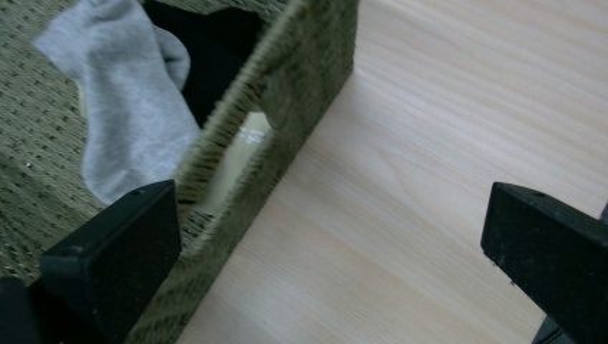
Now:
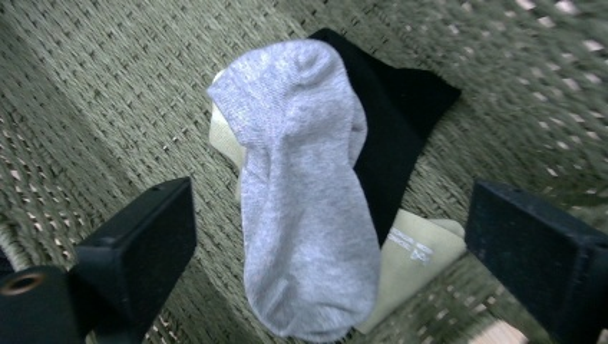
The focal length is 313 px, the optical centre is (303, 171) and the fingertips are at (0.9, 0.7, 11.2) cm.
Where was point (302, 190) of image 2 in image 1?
[123, 96]
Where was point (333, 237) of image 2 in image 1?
[157, 126]
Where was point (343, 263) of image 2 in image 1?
[168, 142]
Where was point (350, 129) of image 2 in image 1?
[160, 51]
